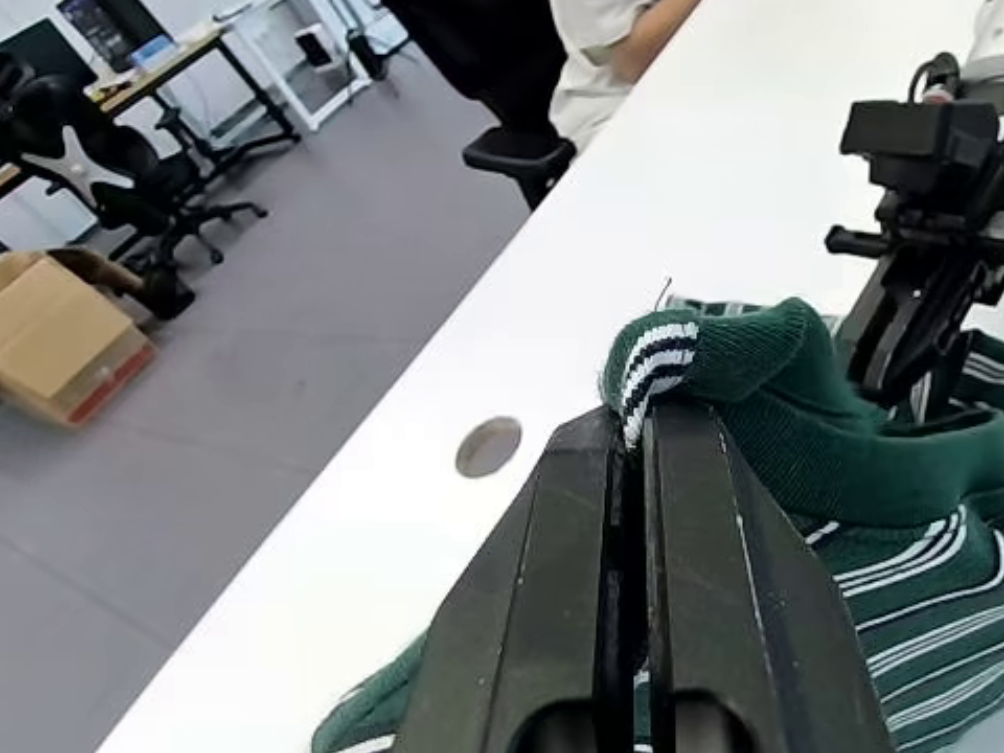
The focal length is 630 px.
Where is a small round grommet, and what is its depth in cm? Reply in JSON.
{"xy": [488, 446], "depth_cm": 43.2}
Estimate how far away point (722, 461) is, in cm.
7.3
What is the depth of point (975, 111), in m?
0.232
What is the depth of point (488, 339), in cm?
51.3
